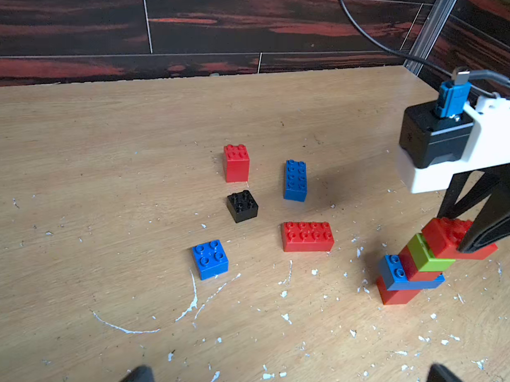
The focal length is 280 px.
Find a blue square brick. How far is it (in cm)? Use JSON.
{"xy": [211, 260], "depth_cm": 30.6}
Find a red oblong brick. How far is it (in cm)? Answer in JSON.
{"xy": [306, 236], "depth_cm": 35.0}
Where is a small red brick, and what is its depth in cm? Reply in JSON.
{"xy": [236, 162], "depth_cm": 38.5}
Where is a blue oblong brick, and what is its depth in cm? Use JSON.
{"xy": [295, 181], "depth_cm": 41.0}
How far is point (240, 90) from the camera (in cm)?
57.0
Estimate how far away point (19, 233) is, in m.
0.302
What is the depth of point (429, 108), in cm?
17.3
